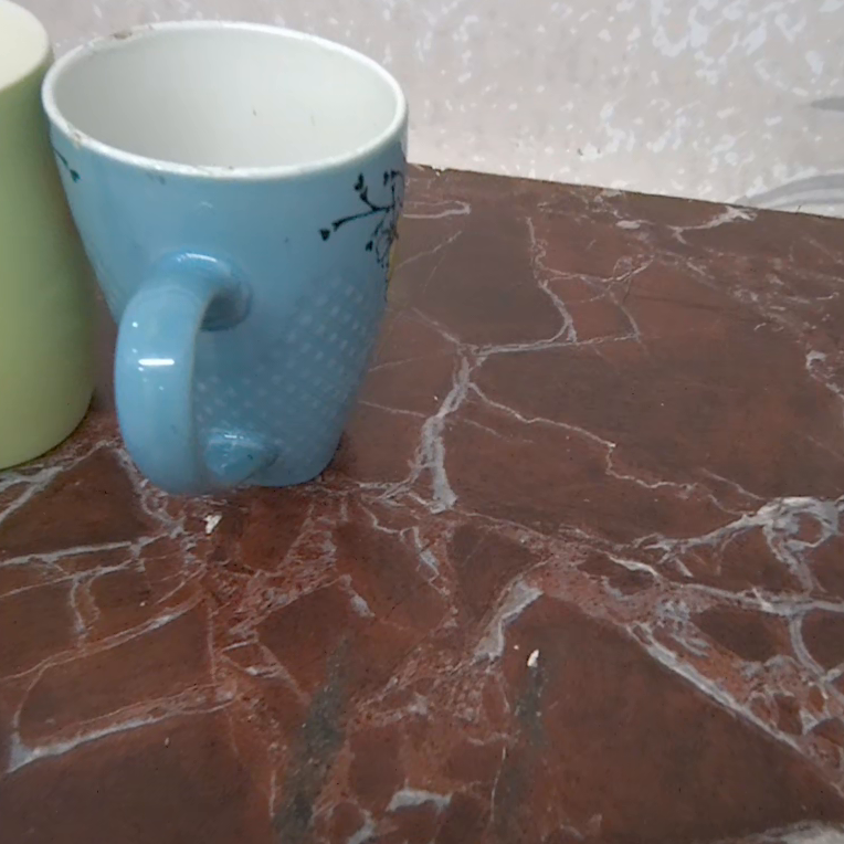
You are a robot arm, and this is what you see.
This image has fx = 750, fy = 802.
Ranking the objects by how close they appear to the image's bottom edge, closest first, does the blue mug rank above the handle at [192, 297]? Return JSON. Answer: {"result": "no"}
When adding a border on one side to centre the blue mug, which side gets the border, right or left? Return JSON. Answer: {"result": "left"}
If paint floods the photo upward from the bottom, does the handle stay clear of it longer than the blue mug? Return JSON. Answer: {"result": "no"}
